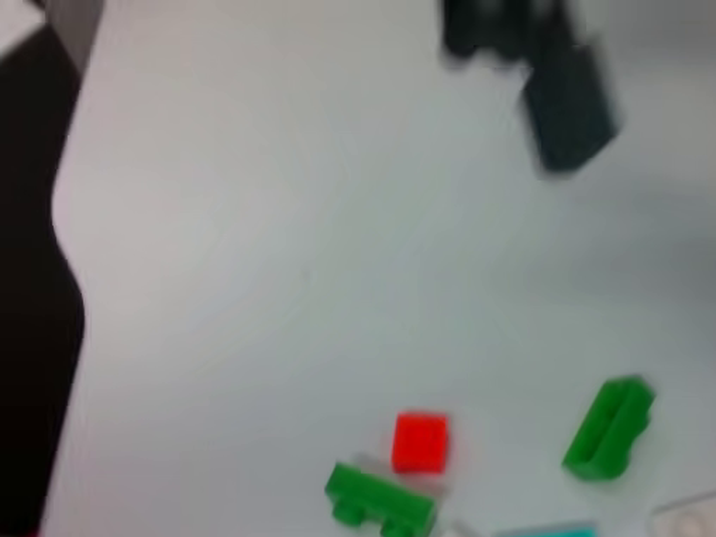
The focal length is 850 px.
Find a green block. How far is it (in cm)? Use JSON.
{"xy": [361, 496], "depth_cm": 25.8}
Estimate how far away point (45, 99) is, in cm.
66.8
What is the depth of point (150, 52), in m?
0.358
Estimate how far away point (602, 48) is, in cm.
34.9
